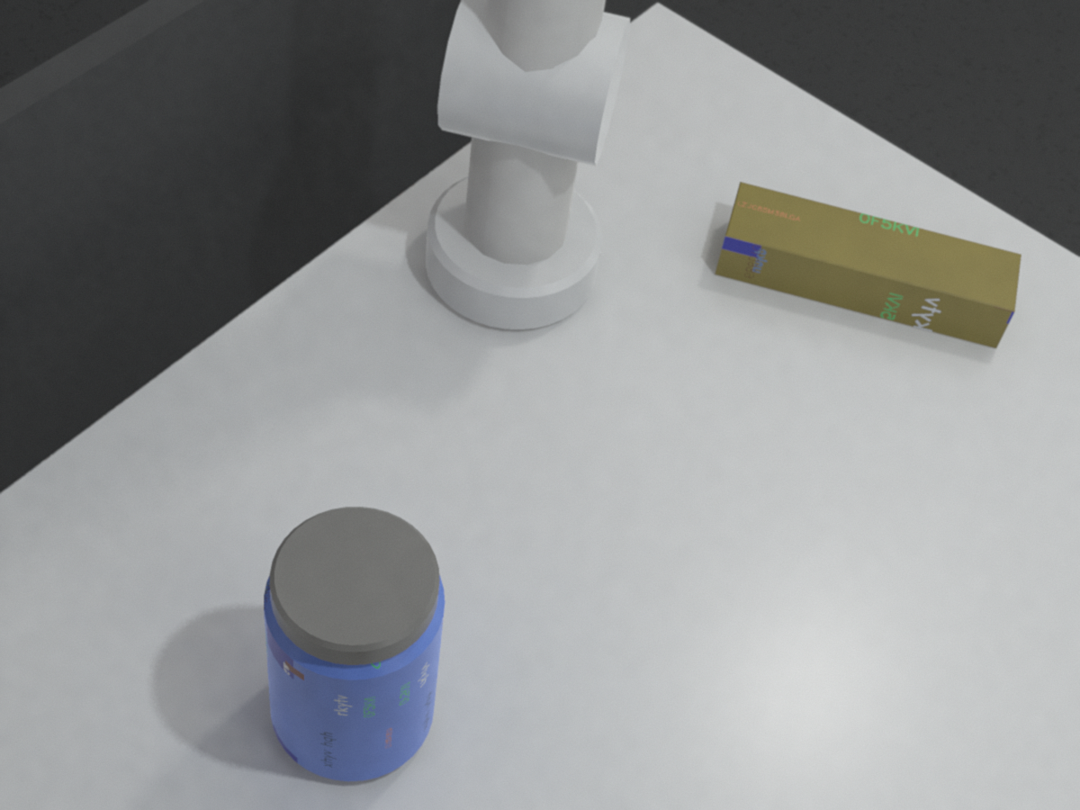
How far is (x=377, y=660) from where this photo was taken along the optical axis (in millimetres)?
679

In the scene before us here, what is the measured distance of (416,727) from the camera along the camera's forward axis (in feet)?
2.455

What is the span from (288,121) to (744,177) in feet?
0.937

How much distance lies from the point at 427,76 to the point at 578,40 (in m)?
0.352

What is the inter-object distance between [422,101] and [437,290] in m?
0.258

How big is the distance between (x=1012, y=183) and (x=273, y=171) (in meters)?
1.374

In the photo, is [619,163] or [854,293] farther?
[619,163]

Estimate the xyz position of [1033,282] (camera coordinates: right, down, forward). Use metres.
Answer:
(0.297, -0.074, 1.002)

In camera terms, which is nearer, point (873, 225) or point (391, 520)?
point (391, 520)

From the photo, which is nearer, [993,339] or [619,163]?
[993,339]

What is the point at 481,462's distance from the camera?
88.2 centimetres

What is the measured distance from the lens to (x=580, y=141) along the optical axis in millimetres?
828

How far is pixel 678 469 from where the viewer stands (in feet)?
2.926

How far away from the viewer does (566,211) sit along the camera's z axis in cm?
91.1

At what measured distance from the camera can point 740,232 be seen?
3.131ft

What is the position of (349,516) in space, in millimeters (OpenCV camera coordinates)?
(-81, 47, 707)

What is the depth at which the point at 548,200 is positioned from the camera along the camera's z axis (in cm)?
88.7
